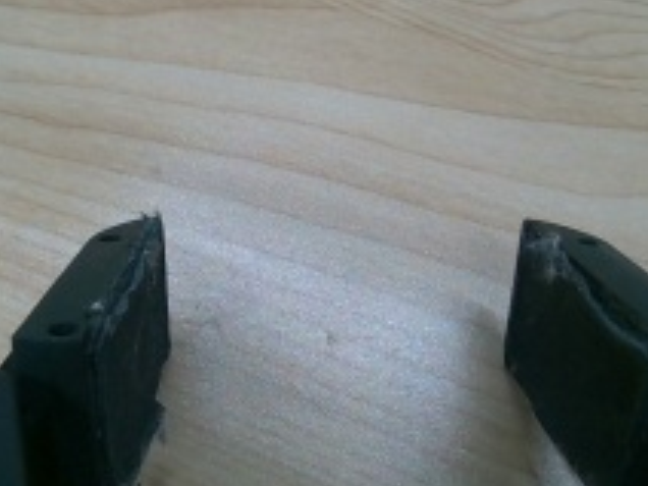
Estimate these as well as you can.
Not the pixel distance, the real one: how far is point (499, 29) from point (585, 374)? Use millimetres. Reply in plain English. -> Going straight from point (499, 29) to point (585, 374) covers 92 millimetres.
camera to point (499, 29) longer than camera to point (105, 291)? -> Yep
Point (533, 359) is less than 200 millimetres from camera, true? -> Yep
